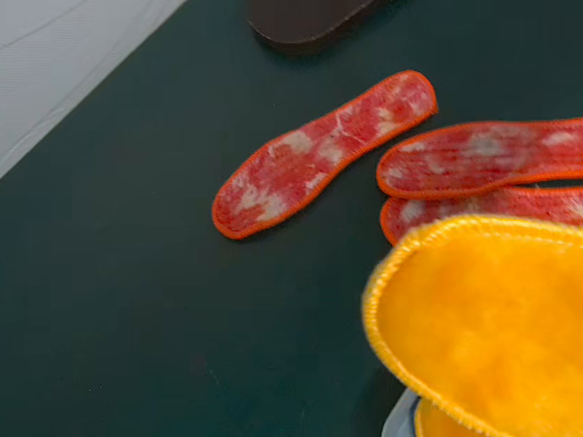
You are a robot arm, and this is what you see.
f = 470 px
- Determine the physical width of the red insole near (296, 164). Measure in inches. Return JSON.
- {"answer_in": 2}
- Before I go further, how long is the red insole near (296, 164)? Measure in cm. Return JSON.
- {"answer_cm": 24}
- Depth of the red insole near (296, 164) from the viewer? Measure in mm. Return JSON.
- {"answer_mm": 440}
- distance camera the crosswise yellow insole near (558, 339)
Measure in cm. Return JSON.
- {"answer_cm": 18}
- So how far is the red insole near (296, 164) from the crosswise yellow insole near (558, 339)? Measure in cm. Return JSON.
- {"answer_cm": 30}
